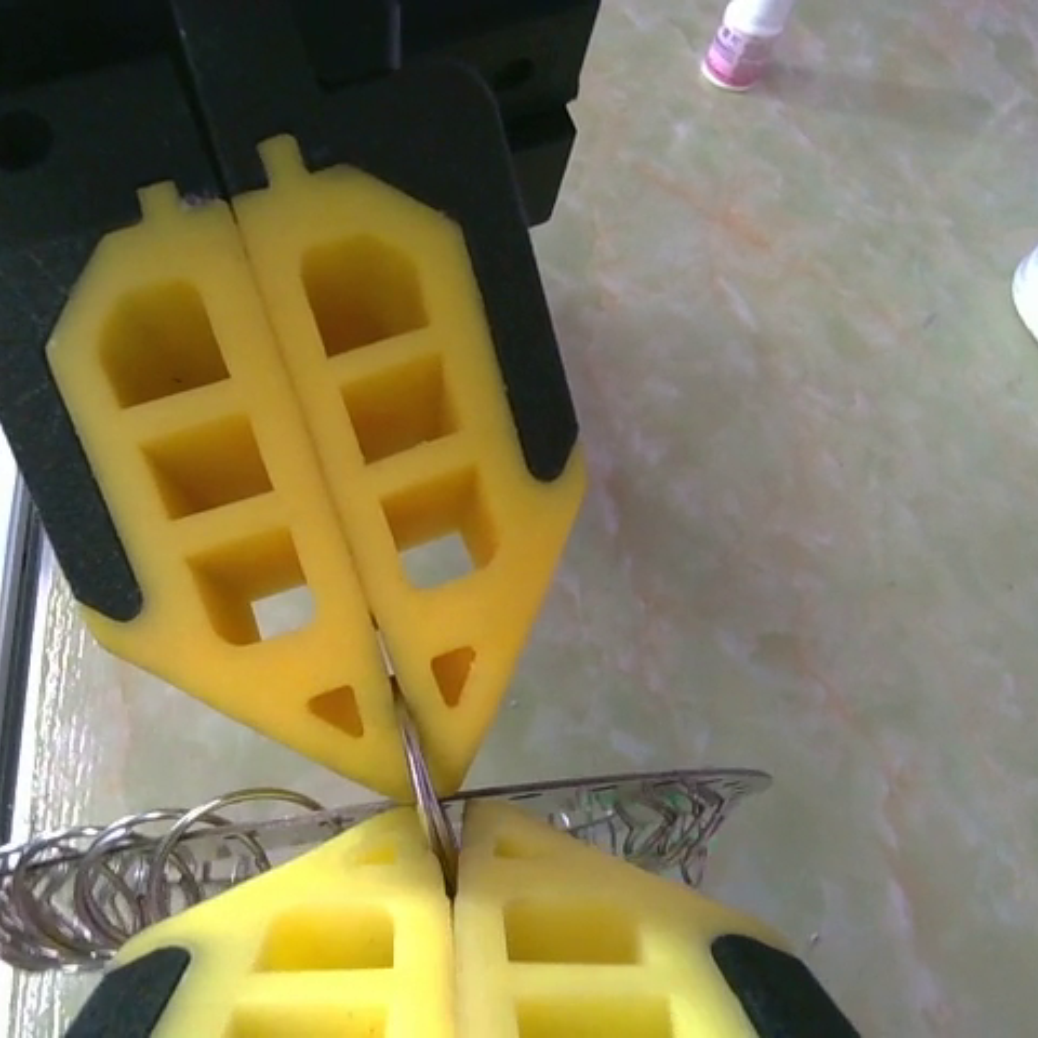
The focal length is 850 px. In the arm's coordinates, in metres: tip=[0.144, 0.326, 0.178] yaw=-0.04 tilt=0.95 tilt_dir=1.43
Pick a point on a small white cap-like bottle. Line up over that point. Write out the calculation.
Small white cap-like bottle: pixel (738, 70)
Where the gripper would land: (373, 934)
Offset right in the picture ≈ 0.172 m
Offset up in the picture ≈ 0.381 m
Picture right, in the arm's axes = (cos(yaw), sin(yaw)) = (cos(-0.04), sin(-0.04)) = (0.999, -0.040)
Picture up, in the arm's axes = (-sin(yaw), cos(yaw)) = (0.040, 0.999)
Move = offset right · picture right + offset up · picture up = 0.172 · (0.999, -0.040) + 0.381 · (0.040, 0.999) = (0.187, 0.374) m
Target = tip + move = (0.144, 0.326) + (0.187, 0.374) = (0.331, 0.700) m
Distance to move = √(0.187² + 0.374²) = 0.418 m
Already lined up (within 0.02 m)? 0.418 ≥ 0.02, so no
